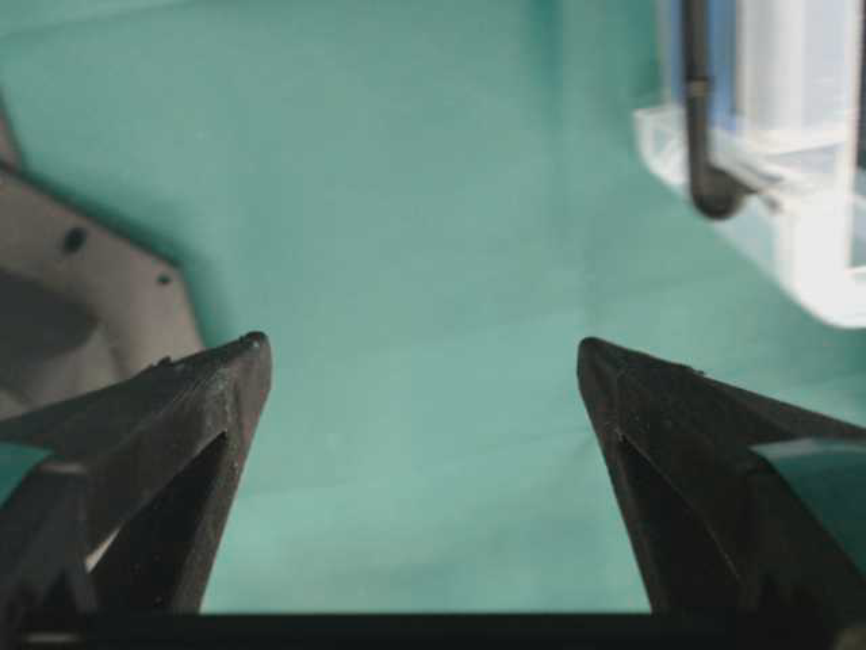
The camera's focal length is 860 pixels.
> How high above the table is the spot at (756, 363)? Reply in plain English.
Its height is 0.0 cm.
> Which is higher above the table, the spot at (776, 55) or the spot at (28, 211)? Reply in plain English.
It's the spot at (776, 55).
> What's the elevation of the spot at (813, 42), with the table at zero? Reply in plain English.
It's 16.4 cm up.
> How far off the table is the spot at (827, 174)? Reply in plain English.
Its height is 16.7 cm.
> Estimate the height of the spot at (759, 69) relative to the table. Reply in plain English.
Its height is 15.6 cm.
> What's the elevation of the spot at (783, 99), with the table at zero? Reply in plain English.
It's 16.3 cm up.
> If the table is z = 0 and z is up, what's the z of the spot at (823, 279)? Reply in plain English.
Its height is 16.6 cm.
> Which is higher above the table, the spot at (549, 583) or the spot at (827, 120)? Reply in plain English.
The spot at (827, 120) is higher.
